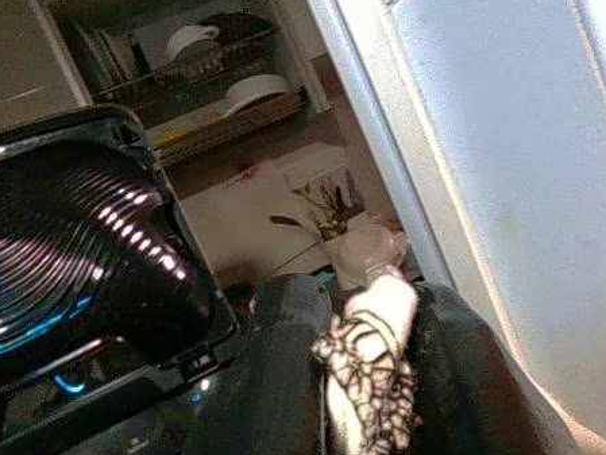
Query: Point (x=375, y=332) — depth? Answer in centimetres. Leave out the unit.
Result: 7.2
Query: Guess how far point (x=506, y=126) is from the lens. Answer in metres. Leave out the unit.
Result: 0.240
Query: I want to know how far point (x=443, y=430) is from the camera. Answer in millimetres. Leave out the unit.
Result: 60
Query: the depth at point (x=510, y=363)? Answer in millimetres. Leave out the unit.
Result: 67
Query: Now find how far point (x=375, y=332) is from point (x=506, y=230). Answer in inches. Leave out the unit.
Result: 8.6
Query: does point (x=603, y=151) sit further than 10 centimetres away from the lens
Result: Yes.
